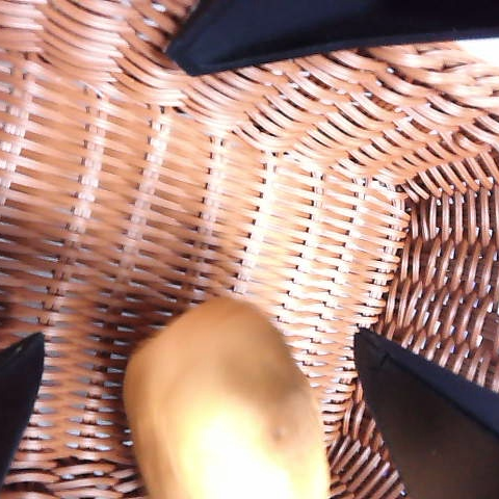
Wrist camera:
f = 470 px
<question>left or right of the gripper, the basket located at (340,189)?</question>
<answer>Right.</answer>
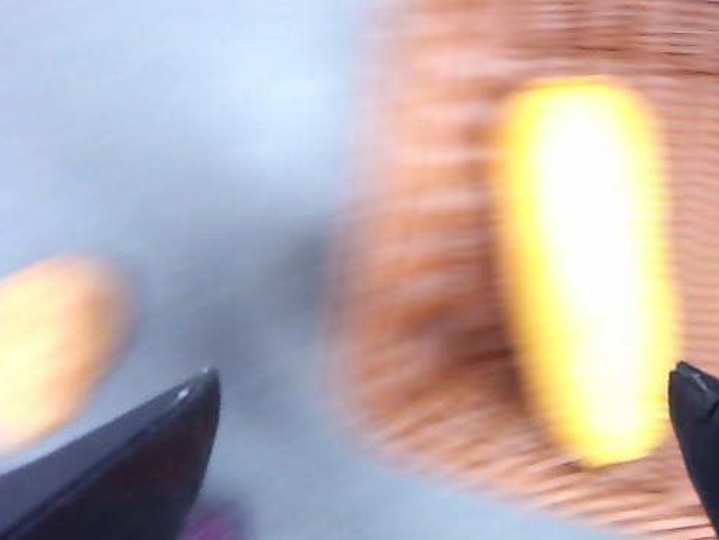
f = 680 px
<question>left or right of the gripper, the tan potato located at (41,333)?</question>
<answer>Left.</answer>
